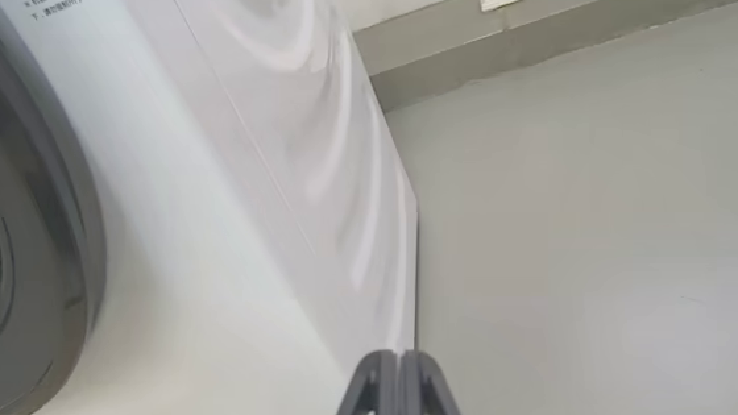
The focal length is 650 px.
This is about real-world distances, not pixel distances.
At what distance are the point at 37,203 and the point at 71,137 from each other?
0.04 meters

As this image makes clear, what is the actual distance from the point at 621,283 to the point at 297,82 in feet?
1.11

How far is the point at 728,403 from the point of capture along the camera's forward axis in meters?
0.45

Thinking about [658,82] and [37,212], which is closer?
[37,212]

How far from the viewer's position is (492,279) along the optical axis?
661 mm

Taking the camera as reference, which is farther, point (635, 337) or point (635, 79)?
point (635, 79)

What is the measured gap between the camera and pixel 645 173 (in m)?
0.70

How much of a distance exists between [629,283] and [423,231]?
10.51 inches

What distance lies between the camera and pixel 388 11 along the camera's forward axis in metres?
1.18

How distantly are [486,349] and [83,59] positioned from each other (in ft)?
1.36

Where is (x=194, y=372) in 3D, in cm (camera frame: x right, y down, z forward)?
(-12.2, 11.6, 45.2)

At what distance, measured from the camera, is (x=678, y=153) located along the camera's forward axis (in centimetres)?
70.6

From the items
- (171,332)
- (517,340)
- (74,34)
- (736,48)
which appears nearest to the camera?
(74,34)

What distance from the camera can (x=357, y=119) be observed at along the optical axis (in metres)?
0.64

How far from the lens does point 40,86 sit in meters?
0.33

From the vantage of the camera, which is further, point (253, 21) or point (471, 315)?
point (471, 315)

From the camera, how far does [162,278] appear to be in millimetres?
401

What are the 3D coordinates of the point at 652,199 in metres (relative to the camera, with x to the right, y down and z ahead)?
(0.291, -0.008, 0.661)

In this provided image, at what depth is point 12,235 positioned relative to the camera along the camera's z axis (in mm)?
345

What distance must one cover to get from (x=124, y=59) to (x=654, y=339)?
1.452 ft

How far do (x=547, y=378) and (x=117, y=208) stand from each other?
14.25 inches

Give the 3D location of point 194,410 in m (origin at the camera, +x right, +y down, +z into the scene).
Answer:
(-0.130, 0.152, 0.480)

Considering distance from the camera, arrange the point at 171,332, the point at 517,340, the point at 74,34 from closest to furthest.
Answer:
the point at 74,34 < the point at 171,332 < the point at 517,340
